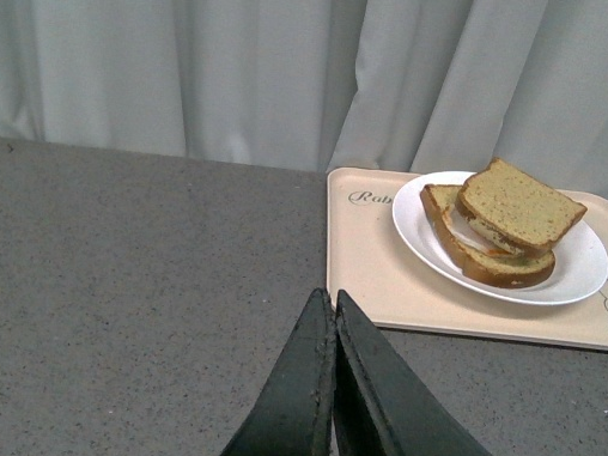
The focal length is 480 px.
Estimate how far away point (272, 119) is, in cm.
60.7
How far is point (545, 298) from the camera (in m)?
0.448
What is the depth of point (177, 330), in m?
0.414
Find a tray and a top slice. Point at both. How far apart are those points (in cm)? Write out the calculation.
Tray: at (396, 289), depth ≈ 47.4 cm
Top slice: at (509, 207), depth ≈ 48.8 cm
Offset across the image ≈ 14.4 cm
Depth offset = 48.8 - 47.4 = 1.4 cm
Total distance = √(offset across the image² + depth offset²) = √(14.4² + 1.4²) = 14.5 cm
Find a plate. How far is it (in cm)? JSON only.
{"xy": [581, 273], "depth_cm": 48.1}
